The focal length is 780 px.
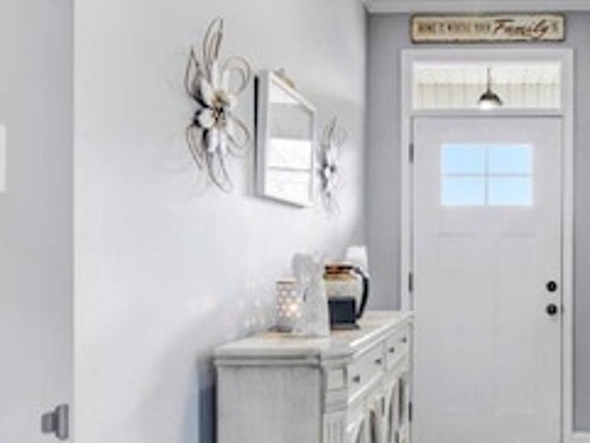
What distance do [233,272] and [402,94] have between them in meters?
2.56

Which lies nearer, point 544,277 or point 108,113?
point 108,113

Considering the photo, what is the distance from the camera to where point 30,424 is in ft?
5.15

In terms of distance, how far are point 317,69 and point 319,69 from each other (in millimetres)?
49

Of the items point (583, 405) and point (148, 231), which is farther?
point (583, 405)

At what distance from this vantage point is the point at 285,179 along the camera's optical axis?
9.25ft

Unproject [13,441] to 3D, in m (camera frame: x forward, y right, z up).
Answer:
(1.58, -0.50, -0.41)

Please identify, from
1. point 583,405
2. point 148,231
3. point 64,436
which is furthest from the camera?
point 583,405

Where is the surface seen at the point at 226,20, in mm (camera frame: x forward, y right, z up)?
(2320, -170, 555)

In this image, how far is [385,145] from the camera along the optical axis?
469cm

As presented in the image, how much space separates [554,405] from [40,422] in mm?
3493

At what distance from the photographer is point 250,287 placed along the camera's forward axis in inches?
100

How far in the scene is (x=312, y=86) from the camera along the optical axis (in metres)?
3.28

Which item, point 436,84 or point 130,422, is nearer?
point 130,422

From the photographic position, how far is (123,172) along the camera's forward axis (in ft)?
5.73

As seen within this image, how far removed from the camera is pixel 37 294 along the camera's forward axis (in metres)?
1.58

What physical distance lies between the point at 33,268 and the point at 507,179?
3436 millimetres

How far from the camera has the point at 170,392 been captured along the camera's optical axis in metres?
1.95

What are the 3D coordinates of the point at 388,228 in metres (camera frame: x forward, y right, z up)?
(4.67, 0.57, -0.05)

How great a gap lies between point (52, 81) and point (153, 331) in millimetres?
582

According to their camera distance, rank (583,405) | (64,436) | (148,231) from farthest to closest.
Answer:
(583,405)
(148,231)
(64,436)

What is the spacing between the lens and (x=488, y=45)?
14.9 ft

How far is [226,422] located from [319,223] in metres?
1.53
